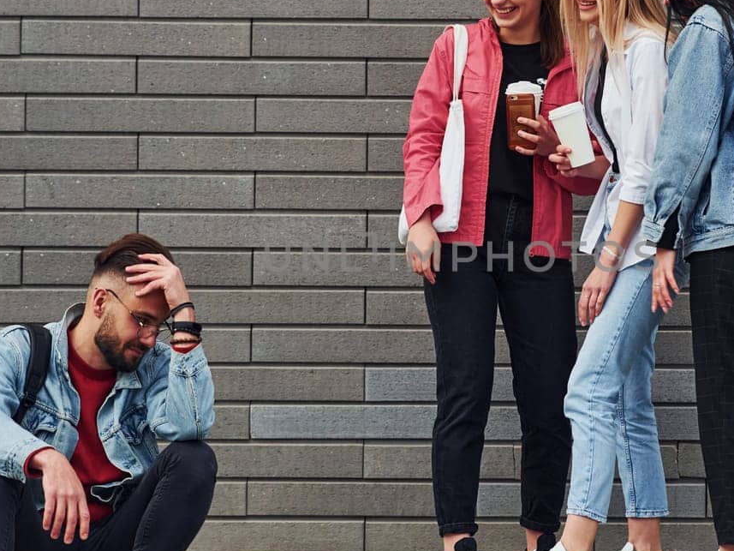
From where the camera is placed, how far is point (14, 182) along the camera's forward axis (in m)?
5.63

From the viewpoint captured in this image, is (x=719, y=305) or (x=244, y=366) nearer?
(x=719, y=305)

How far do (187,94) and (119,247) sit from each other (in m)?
1.29

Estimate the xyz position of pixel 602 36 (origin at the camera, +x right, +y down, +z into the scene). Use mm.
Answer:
(774, -786, 4781)

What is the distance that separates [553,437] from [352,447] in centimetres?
90

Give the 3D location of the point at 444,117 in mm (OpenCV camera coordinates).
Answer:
(262, -536, 4982)

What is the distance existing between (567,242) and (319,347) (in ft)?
3.59

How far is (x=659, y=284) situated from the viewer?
4.53 metres

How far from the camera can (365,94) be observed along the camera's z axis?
5.57m

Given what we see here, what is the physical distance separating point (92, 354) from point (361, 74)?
1674 mm

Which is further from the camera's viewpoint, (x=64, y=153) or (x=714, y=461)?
(x=64, y=153)

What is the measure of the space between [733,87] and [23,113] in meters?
2.69

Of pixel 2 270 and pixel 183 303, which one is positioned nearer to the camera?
pixel 183 303

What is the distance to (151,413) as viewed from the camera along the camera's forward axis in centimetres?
448

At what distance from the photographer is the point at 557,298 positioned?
196 inches

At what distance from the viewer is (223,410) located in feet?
18.3

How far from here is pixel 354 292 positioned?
555 cm

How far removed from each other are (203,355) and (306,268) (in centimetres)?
116

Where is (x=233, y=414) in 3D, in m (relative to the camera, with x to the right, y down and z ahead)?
(-0.50, 0.52, 5.57)

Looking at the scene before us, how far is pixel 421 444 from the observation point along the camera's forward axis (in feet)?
18.2

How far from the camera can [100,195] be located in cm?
561
